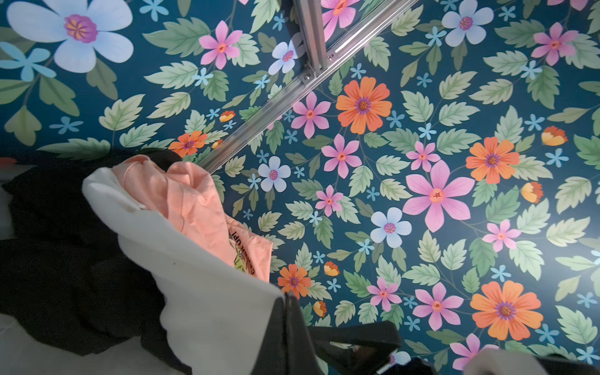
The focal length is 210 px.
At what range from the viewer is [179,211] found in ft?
0.867

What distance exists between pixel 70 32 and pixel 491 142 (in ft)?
2.166

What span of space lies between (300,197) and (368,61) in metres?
0.335

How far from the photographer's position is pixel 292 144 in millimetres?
531

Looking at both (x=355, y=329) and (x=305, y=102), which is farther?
(x=305, y=102)

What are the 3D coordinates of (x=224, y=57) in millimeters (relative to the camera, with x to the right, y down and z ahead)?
(-97, -191, 322)

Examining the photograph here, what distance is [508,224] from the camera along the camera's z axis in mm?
427

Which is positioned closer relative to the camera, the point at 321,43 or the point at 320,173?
the point at 321,43

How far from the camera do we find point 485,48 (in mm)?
422

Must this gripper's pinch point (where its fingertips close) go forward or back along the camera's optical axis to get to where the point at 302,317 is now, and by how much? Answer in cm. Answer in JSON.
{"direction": "back", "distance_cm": 2.0}

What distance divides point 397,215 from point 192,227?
1.410ft

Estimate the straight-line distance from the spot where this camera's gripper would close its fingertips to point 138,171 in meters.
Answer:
0.262

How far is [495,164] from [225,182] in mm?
617

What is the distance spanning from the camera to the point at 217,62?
32.1cm

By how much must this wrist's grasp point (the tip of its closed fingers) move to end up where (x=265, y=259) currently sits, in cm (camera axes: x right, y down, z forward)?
(-5.4, 10.4, 40.6)

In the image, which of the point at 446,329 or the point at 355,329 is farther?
the point at 446,329

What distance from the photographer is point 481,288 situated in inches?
17.61

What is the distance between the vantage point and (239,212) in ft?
1.887

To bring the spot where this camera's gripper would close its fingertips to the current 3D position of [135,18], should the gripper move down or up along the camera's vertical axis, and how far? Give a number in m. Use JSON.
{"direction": "up", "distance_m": 0.216}

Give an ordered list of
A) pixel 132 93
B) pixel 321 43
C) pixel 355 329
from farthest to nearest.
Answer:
pixel 321 43, pixel 132 93, pixel 355 329

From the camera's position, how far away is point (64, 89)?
0.228 metres

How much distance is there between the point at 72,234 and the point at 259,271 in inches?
12.99

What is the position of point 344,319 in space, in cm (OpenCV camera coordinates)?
(14.1, 30.6, 52.8)

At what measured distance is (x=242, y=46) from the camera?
1.064ft

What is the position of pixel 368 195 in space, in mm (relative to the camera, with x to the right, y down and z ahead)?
(189, 13, 494)

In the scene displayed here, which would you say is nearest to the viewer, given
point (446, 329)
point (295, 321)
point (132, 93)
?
point (295, 321)

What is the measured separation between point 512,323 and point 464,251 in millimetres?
163
